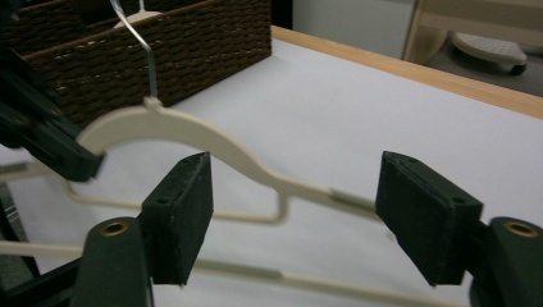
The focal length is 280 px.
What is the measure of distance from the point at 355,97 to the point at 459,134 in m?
0.138

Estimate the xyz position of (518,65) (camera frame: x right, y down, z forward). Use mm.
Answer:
(1321, -468, 1480)

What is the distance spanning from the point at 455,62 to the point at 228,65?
5.587 feet

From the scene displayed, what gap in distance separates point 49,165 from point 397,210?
0.195 meters

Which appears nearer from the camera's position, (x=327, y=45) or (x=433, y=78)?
(x=433, y=78)

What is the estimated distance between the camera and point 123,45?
0.339 metres

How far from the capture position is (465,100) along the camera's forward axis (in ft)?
1.230

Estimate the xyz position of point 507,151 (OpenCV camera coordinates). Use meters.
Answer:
(0.259, -0.002, 0.302)

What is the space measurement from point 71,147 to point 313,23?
5.538 feet

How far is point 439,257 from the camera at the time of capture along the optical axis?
0.075m

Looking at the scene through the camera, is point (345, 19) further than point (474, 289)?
Yes

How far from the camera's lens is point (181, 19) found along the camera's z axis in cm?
37.3

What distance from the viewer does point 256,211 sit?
0.272 meters

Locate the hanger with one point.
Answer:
[179, 128]

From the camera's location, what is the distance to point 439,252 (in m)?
0.075

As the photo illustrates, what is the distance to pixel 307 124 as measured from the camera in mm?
366

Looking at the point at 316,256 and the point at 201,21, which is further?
the point at 201,21

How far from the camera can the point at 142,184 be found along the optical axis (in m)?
0.309

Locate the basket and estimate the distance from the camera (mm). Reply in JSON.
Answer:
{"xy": [192, 44], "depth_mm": 399}
